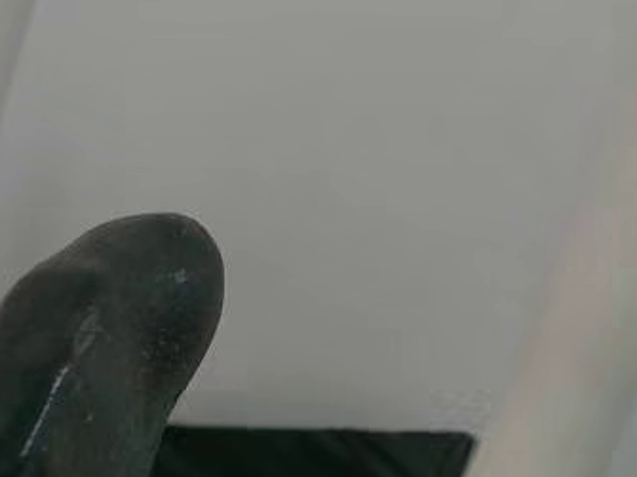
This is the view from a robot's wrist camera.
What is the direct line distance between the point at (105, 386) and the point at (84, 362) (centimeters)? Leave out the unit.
0.5
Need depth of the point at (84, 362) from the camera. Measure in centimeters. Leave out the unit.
6.6
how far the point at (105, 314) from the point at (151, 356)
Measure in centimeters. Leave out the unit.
1.2
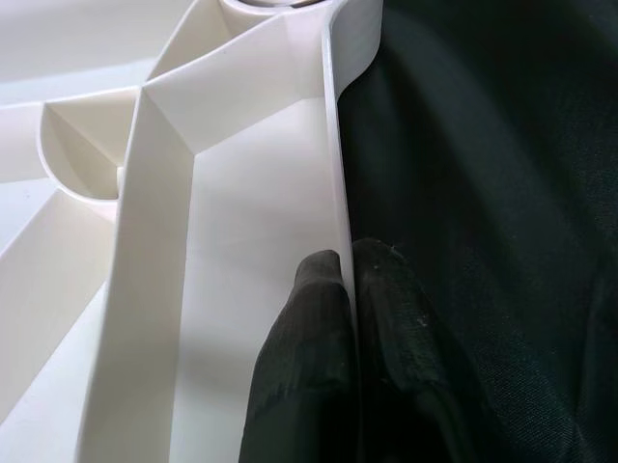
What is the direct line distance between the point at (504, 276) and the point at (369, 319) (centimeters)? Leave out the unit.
5.8
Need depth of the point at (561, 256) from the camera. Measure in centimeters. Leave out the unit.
10.3
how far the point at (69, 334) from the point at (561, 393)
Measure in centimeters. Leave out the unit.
15.4
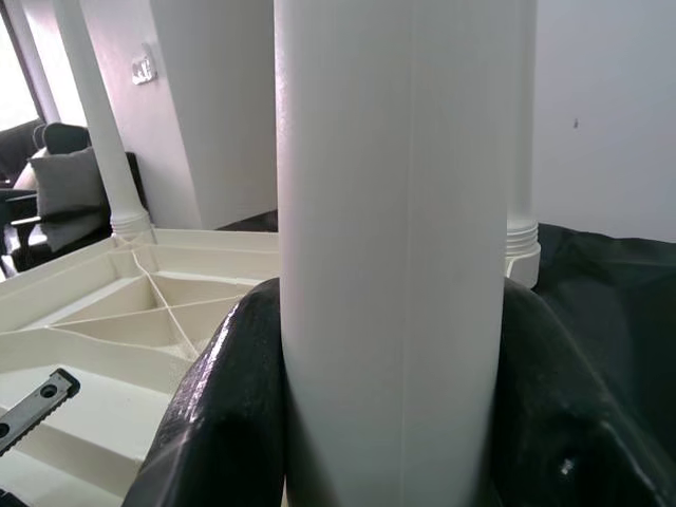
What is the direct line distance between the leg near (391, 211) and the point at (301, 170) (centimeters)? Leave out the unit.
1.4
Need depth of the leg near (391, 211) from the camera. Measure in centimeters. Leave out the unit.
5.6
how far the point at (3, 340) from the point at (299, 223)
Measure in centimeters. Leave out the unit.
34.2
